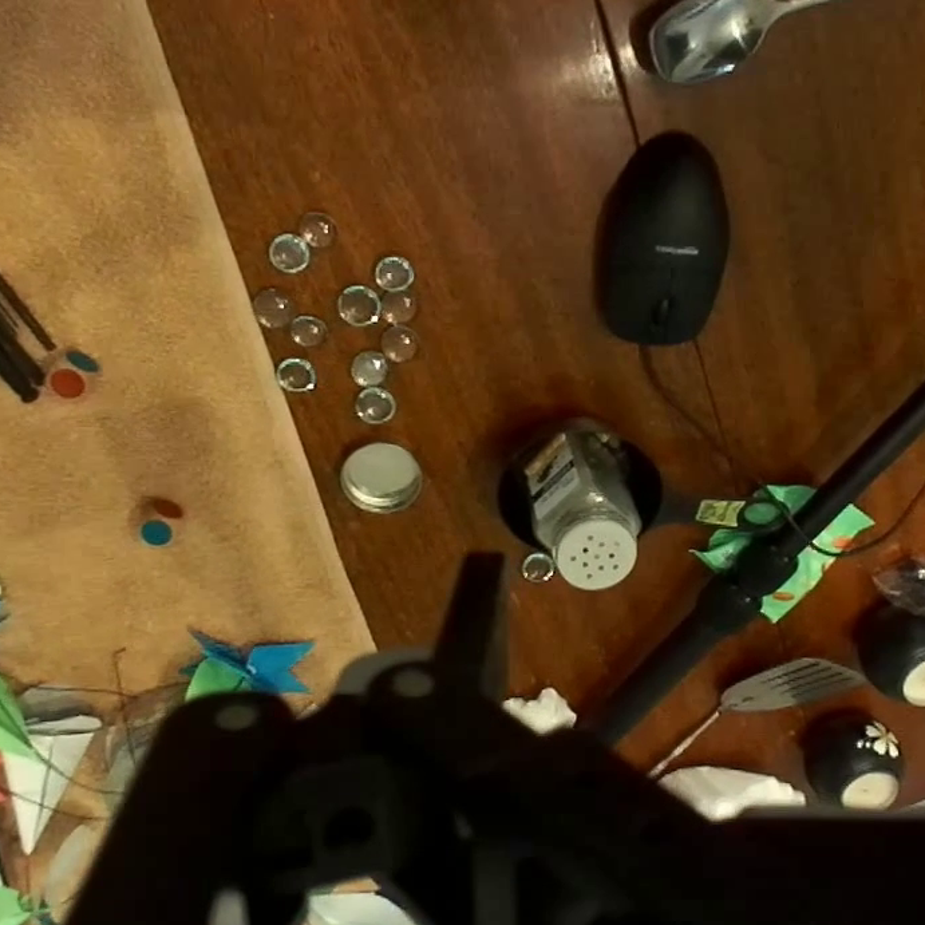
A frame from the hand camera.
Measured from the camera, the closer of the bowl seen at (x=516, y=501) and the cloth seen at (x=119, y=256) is the cloth.
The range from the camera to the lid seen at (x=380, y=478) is 0.55 m.
